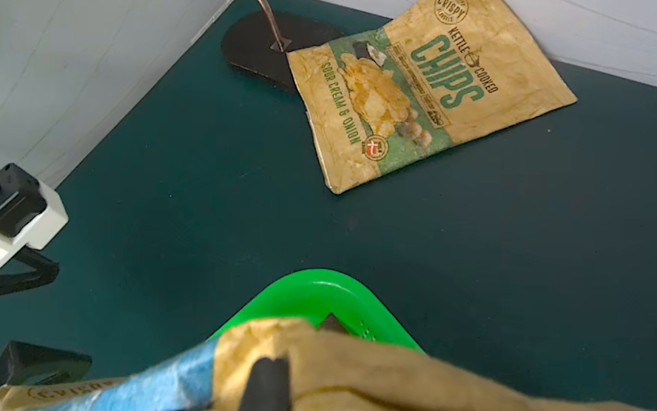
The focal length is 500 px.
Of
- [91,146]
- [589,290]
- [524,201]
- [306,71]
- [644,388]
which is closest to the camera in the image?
[644,388]

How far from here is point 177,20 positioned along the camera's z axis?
2.525ft

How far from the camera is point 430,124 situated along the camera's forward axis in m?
0.60

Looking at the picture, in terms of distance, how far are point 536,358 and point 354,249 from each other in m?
0.19

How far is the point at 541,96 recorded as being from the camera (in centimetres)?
60.2

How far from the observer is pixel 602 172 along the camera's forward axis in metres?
0.55

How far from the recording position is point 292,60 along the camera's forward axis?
671mm

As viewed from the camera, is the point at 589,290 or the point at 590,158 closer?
the point at 589,290

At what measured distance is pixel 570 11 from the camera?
1.871 feet

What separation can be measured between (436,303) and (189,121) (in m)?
0.42

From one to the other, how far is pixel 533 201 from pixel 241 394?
516 millimetres

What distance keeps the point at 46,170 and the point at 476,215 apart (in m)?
0.59

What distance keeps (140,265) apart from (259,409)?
561mm

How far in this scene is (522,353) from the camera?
0.48m

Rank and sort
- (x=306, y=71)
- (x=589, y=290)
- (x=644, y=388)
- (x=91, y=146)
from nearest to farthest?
(x=644, y=388) < (x=589, y=290) < (x=306, y=71) < (x=91, y=146)

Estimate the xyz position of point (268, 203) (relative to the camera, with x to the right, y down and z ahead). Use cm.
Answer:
(-7.5, -0.6, 61.3)

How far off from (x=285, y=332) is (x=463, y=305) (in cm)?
44.7

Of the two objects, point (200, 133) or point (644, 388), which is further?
point (200, 133)

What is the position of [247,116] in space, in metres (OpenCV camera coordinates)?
(-0.116, -0.120, 0.697)

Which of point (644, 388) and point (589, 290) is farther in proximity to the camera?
point (589, 290)

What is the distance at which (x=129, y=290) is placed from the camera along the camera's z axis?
0.59 meters

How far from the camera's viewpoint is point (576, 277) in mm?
506

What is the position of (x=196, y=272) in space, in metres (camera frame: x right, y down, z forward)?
(-0.153, 0.069, 0.582)
